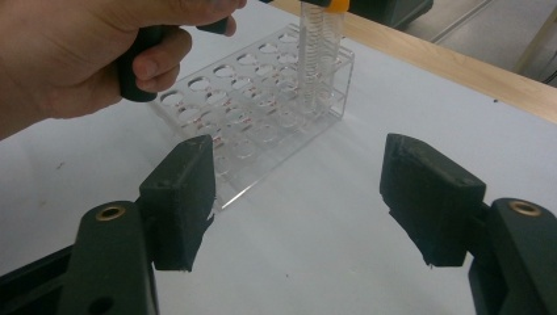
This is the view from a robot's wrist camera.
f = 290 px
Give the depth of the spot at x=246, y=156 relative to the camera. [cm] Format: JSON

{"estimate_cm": 22.4}

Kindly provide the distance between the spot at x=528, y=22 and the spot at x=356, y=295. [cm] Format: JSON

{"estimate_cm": 239.6}

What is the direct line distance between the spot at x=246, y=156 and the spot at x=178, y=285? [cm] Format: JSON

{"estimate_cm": 10.3}

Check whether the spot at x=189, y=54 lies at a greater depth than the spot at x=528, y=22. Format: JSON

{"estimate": false}

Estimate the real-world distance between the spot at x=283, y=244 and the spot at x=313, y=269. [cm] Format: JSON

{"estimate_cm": 2.8}

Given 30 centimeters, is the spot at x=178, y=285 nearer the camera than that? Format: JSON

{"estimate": true}

